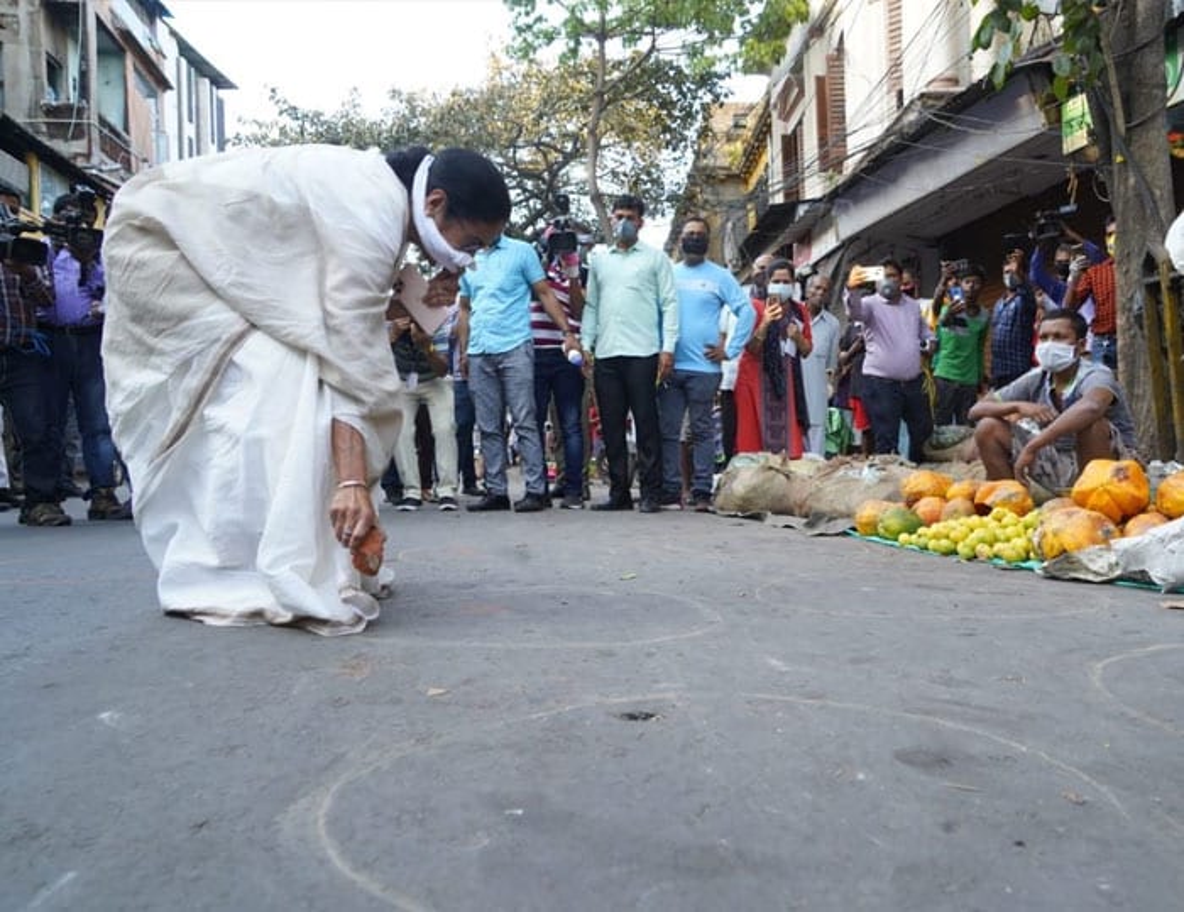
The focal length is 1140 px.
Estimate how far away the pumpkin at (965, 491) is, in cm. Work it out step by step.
Opposite edges: (945, 497), (984, 482)
True size: about 21.0 cm
Size in pixels = sqrt((984 - 945)^2 + (497 - 482)^2) = 42 px
Depth = focal length * true size / size in pixels = 1140 * 21.0 / 42 = 570.0 cm
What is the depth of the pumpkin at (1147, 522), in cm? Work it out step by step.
Opposite edges: (1122, 535), (1166, 517)
True size: about 18.7 cm
Size in pixels = sqrt((1166 - 1122)^2 + (535 - 517)^2) = 48 px
Depth = focal length * true size / size in pixels = 1140 * 18.7 / 48 = 444.1 cm
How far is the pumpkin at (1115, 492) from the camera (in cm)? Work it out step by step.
Opposite edges: (1070, 492), (1150, 492)
True size: about 33.6 cm
Size in pixels = 1150 - 1070 = 80 px
Depth = focal length * true size / size in pixels = 1140 * 33.6 / 80 = 478.8 cm
